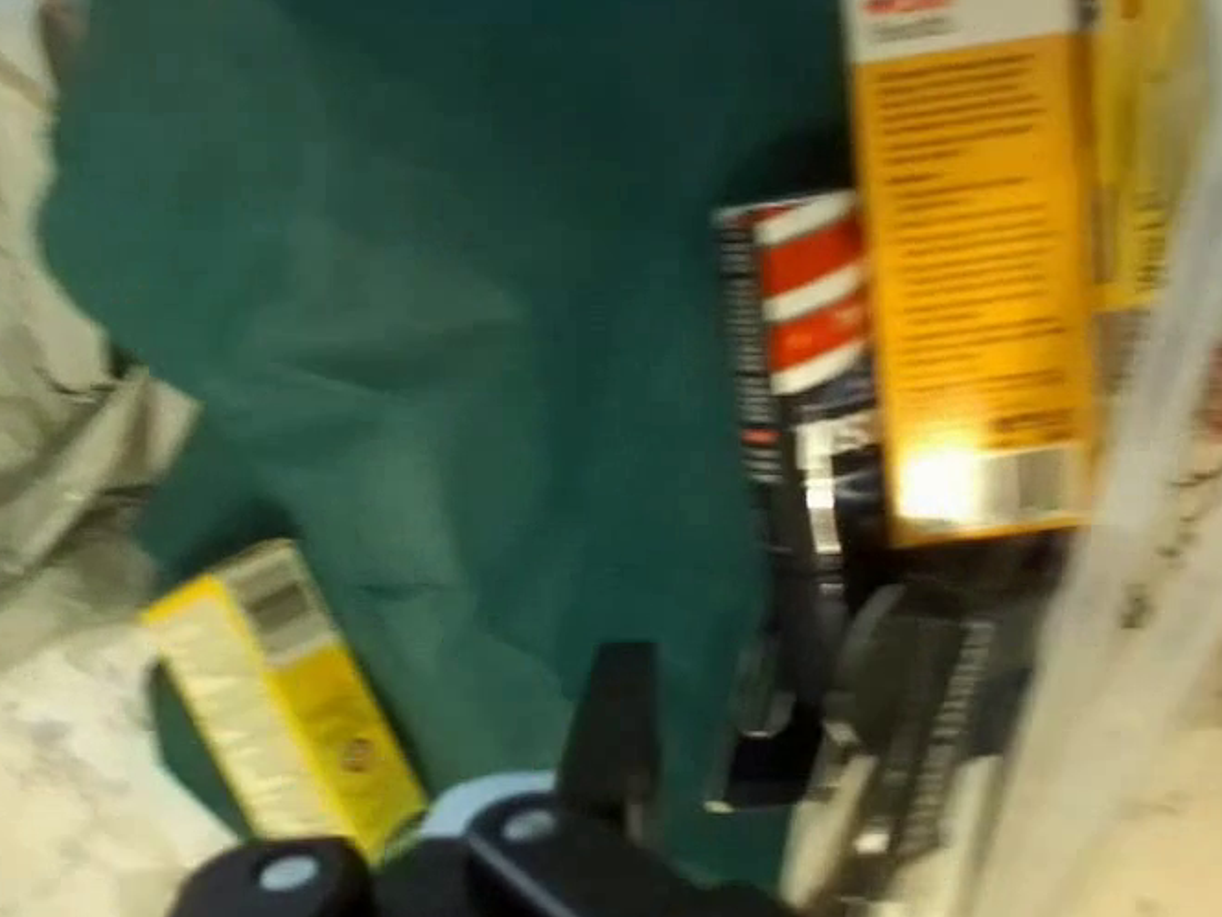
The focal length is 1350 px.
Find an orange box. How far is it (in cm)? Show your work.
Pixel: (981, 243)
Opposite edges: (865, 233), (1089, 218)
Span in pixels = sqrt((1089 - 865)**2 + (233 - 218)**2) = 225 px
Actual span ~ 5.1 cm
Distance from the camera = focal length * actual span / span in pixels = 1350 * 5.1 / 225 = 30.6 cm
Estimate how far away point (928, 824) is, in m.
0.36
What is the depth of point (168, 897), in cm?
84.7
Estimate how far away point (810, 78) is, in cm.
30.9
